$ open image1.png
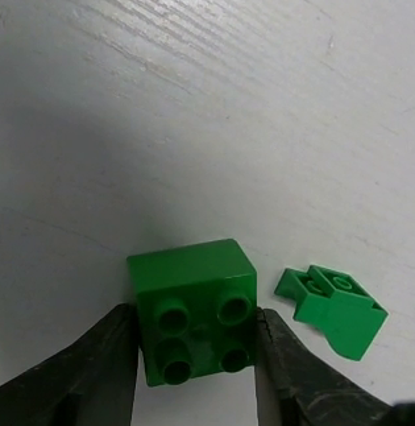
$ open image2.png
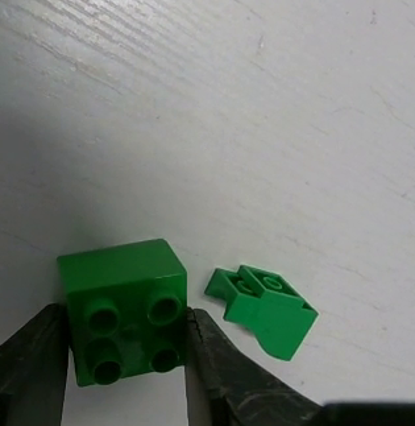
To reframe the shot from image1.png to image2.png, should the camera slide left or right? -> right
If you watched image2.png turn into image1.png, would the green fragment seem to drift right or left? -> right
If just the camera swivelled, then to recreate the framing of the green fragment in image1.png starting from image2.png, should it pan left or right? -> left
